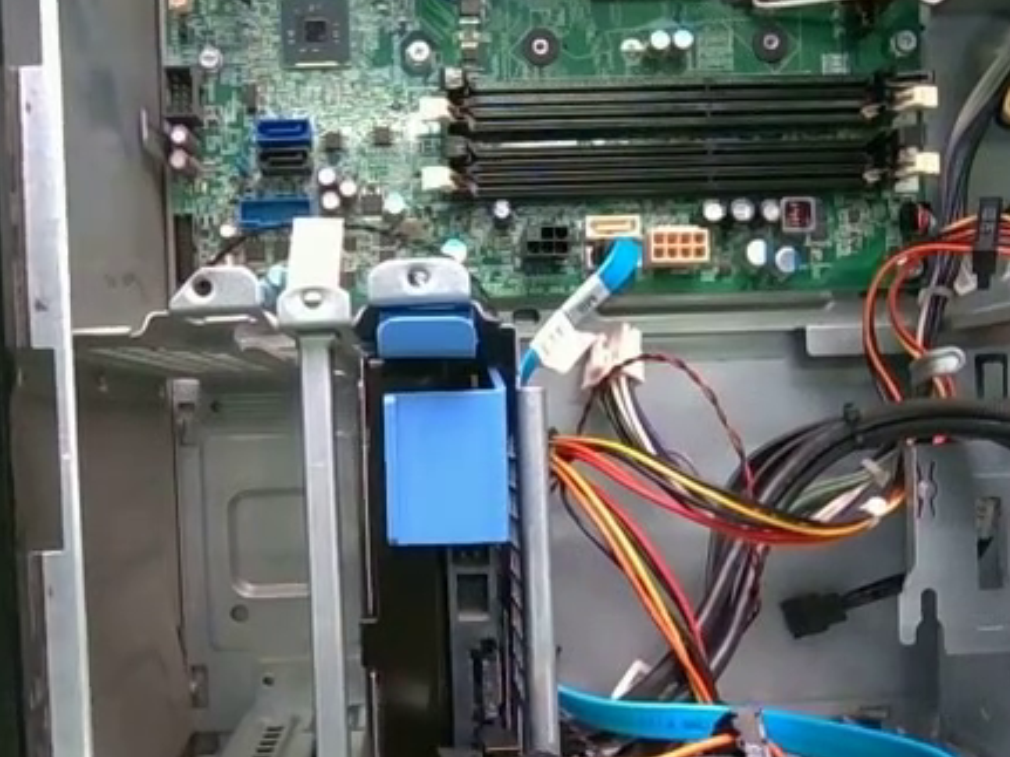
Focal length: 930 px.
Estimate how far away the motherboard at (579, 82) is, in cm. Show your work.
Physical size ≈ 23.2 cm
Opposite edges: (167, 82), (903, 82)
Size in pixels = 903 − 167 = 736 px
Depth = focal length × physical size ÷ size in pixels = 930 × 23.2 ÷ 736 = 29.3 cm
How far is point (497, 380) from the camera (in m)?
0.166
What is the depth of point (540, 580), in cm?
17.0
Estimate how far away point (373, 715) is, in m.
0.164
